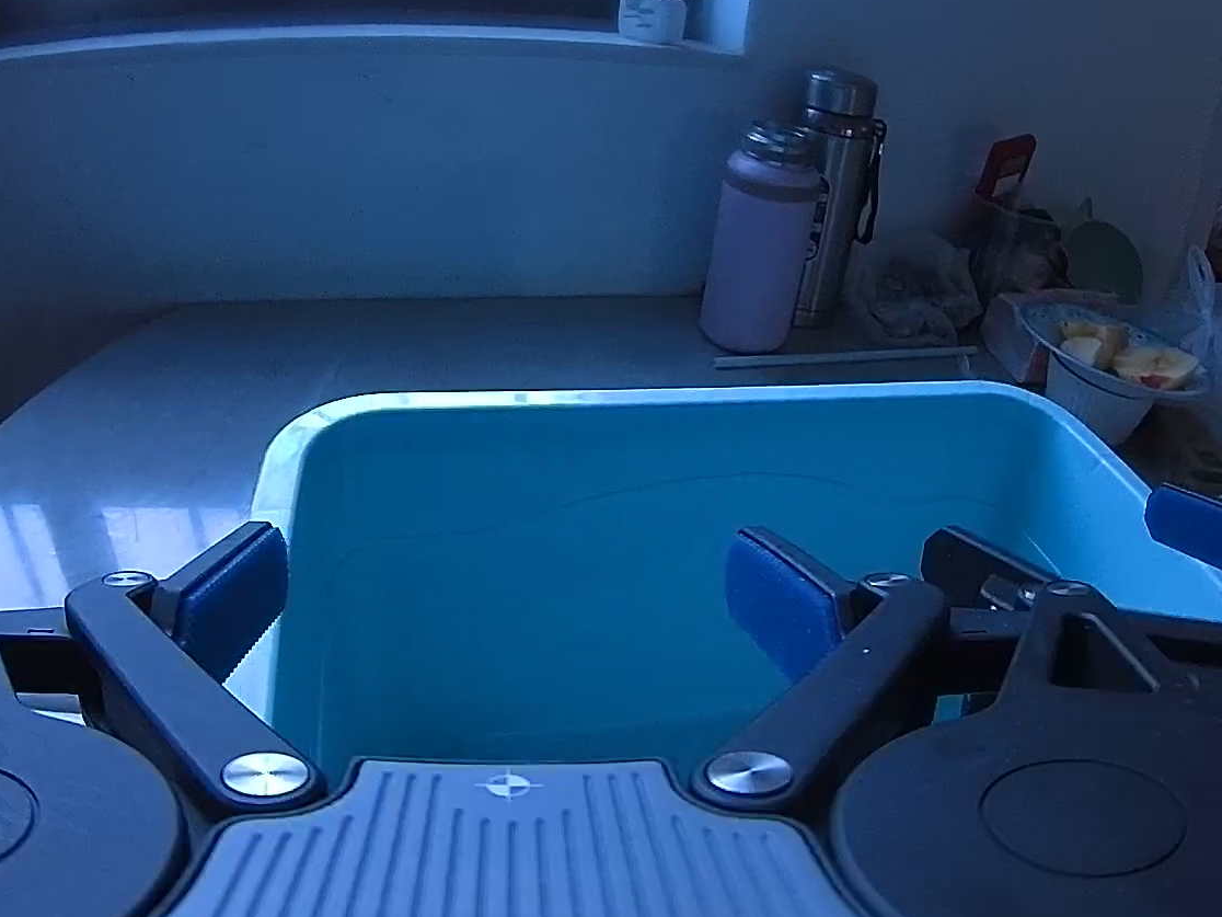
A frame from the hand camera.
Determine whether the pink bottle at pixel (773, 186) is narrower than 20 centimetres. Yes.
nearer the camera? the blue bin at pixel (506, 568) or the pink bottle at pixel (773, 186) blue bin
